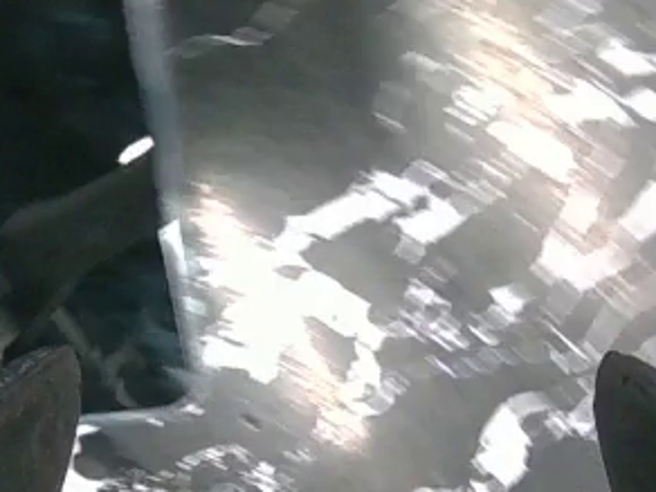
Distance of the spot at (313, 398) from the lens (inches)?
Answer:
11.4 inches
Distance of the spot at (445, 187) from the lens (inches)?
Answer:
10.5 inches
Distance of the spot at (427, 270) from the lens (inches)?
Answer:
10.8 inches
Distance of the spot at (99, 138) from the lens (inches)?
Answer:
10.2 inches
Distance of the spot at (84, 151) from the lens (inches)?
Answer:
10.2 inches
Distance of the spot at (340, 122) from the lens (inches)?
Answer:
10.2 inches
